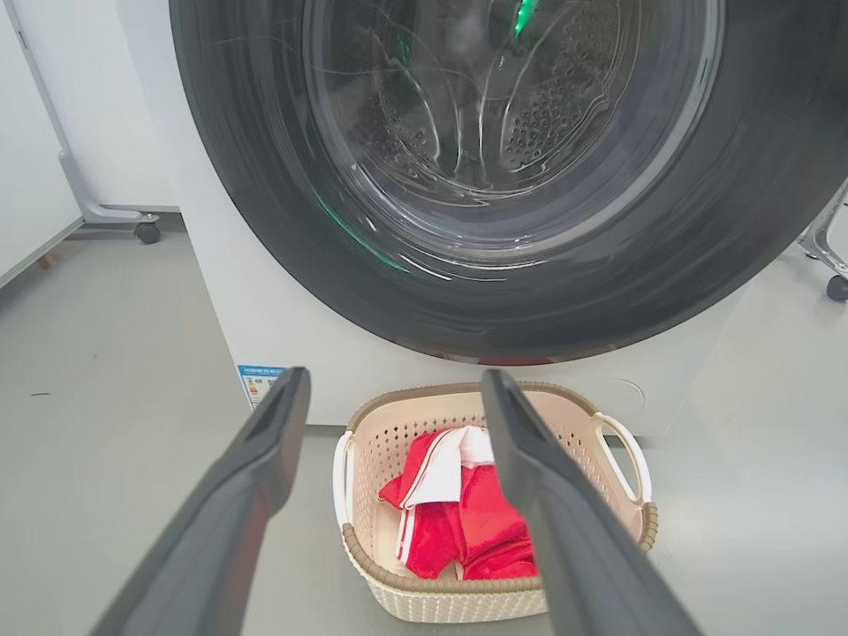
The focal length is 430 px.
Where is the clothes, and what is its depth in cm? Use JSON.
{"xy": [457, 521], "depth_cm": 44.6}
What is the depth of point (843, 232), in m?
1.182
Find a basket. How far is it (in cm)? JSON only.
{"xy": [448, 586], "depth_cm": 33.6}
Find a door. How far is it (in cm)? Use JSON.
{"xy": [527, 177], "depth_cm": 41.0}
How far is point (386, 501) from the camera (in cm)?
51.0
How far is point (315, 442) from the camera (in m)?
0.622
